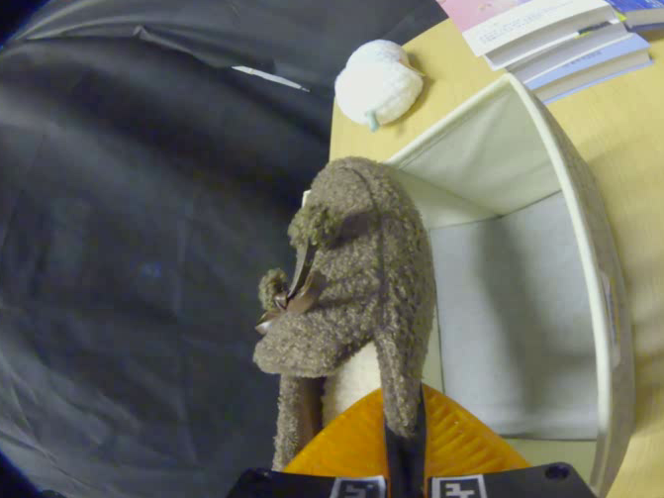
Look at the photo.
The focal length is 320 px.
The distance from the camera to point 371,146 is 51.4 cm.
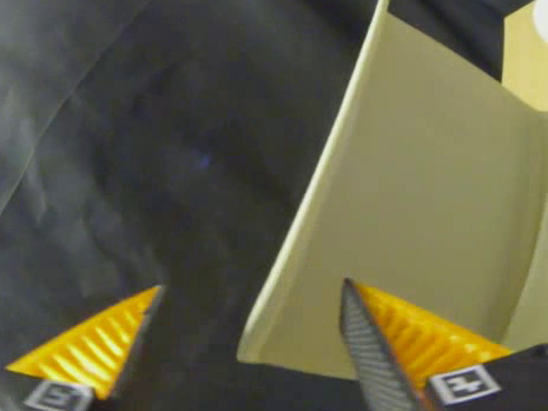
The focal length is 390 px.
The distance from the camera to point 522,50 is 59.0 cm.
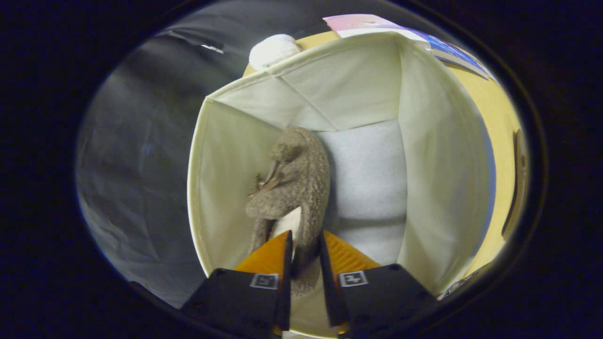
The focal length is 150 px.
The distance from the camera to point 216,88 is 48.9 cm.
